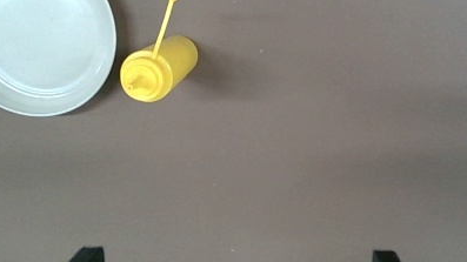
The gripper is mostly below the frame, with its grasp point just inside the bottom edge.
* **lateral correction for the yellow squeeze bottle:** left
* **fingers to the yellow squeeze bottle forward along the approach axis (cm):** 24.1
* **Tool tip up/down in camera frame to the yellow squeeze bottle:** up
